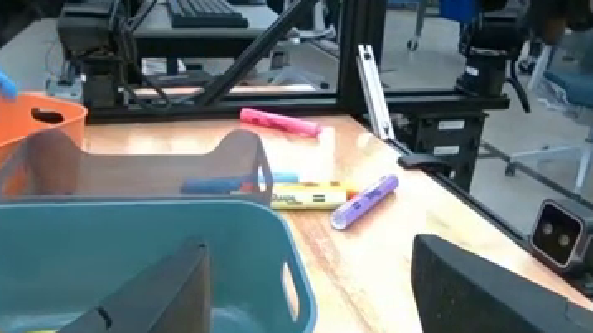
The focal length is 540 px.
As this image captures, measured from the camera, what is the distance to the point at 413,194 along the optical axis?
1.847ft

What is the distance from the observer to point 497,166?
2771 millimetres

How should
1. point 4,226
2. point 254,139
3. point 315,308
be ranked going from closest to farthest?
1. point 315,308
2. point 4,226
3. point 254,139

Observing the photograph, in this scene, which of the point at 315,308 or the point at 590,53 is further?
the point at 590,53

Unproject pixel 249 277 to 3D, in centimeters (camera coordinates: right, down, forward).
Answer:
(-3.1, 7.2, 34.9)

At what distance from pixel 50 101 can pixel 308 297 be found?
394mm

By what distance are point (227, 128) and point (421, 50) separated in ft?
14.952

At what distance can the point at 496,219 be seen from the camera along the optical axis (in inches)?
20.50

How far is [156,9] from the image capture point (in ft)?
3.846

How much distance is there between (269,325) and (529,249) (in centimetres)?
25.3

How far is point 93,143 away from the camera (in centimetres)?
65.2

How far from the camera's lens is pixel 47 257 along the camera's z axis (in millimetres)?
328

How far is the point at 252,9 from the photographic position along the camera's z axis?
133.6 centimetres

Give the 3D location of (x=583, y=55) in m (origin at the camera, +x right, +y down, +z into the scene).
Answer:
(1.333, -0.519, 2.586)

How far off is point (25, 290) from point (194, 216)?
0.384 feet

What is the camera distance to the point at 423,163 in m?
0.632

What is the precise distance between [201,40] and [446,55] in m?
4.183

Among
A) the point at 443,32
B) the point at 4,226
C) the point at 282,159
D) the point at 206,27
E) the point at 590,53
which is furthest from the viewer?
the point at 443,32

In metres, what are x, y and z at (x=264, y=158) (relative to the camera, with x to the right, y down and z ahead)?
(-0.028, -0.007, 0.450)

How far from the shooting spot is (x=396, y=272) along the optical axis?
429 mm

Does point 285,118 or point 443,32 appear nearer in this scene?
point 285,118

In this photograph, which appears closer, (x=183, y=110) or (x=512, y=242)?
(x=512, y=242)

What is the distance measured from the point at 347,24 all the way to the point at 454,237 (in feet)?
1.316
